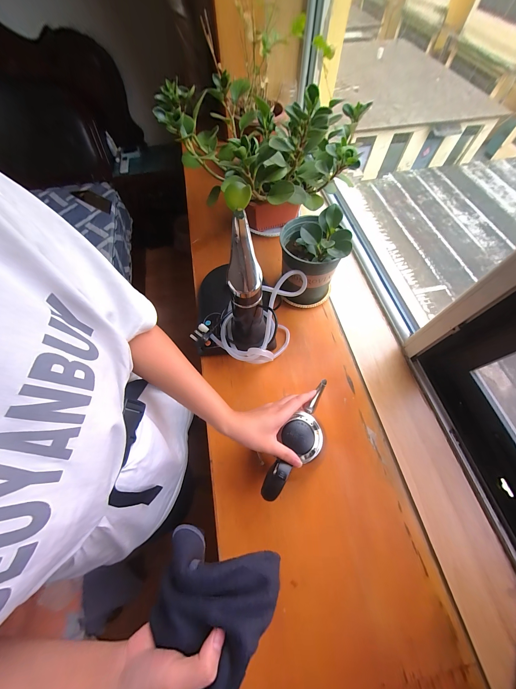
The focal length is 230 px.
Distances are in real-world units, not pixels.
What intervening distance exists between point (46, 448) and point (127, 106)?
7.069 feet

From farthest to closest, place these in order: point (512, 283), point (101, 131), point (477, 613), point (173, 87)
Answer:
point (101, 131) → point (173, 87) → point (477, 613) → point (512, 283)

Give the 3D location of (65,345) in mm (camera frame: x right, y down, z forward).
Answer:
(-177, 1, 216)

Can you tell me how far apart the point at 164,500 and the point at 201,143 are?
0.873 meters

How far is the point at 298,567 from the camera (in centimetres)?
41.4

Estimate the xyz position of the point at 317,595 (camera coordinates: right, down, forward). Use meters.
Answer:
(0.101, 0.424, 0.398)

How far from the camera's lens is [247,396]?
1.822ft

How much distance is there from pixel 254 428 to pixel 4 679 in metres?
0.334

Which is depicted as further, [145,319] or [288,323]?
[288,323]

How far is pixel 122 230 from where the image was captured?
1.549 meters

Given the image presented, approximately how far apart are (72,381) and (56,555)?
15.7cm

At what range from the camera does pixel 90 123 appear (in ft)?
4.835

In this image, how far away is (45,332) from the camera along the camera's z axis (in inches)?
7.91

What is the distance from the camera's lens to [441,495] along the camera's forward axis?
445 millimetres

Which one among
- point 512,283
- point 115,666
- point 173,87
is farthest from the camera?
point 173,87

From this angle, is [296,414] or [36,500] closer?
[36,500]

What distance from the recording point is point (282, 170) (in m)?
0.510

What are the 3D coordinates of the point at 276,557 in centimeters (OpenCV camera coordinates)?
(2.2, 24.5, 27.1)

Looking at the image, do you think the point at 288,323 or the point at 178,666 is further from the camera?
the point at 288,323

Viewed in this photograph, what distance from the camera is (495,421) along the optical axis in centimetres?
46.7

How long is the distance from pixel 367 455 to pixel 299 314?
364 millimetres

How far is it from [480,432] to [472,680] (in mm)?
375

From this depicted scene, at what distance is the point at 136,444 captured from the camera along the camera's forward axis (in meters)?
0.343
